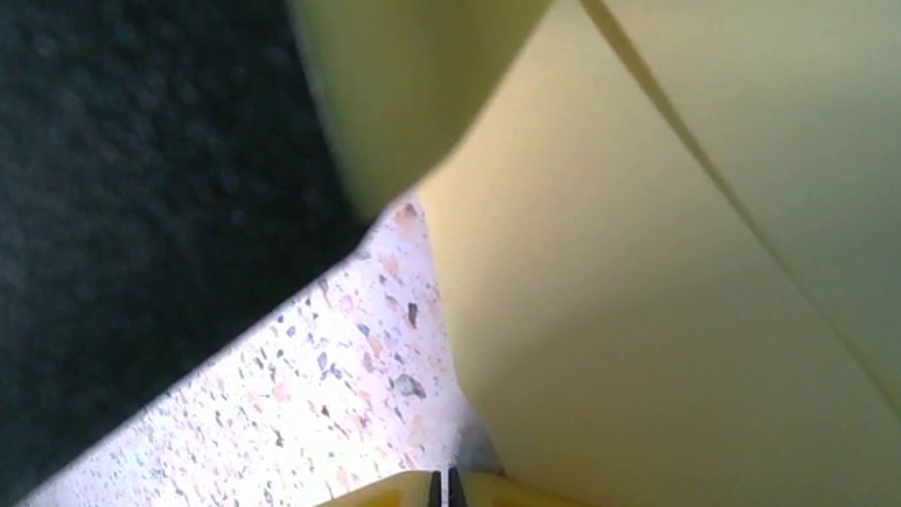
<question>Starting from the current fingertip position, how should the arm move in the gripper frame to reach the sheet located at x=699, y=292?</question>
<answer>1.0 inches right, 1.6 inches up, 0.5 inches back</answer>
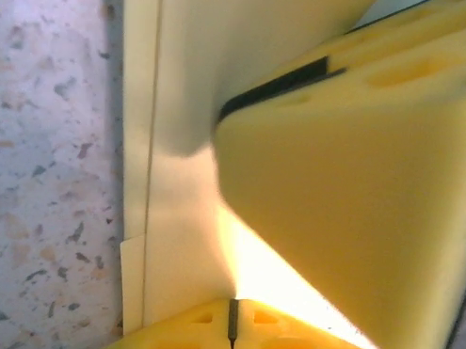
<question>Starting from the current fingertip position, how should the arm move in the gripper frame to reach the paper located at x=182, y=100?</question>
<answer>0.4 inches left, 2.2 inches up, 0.1 inches back</answer>
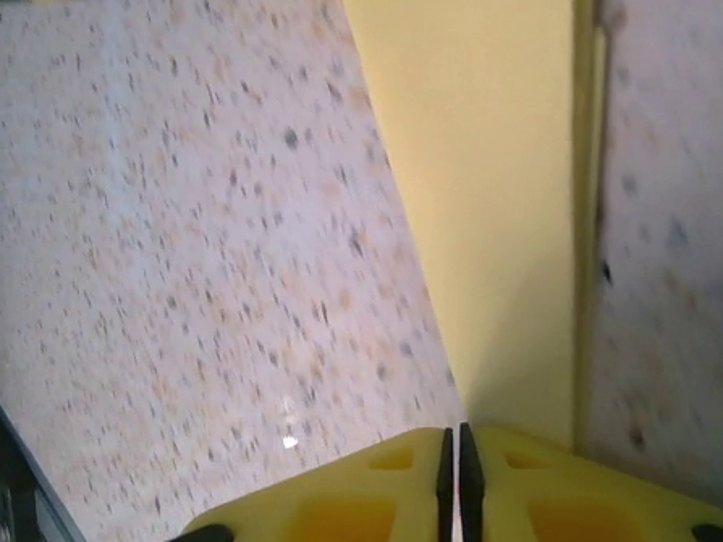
<question>Starting from the current fingertip position, how should the arm move in the gripper frame to reach the paper located at x=465, y=73?</question>
<answer>0.0 inches right, 2.1 inches up, 0.5 inches forward</answer>
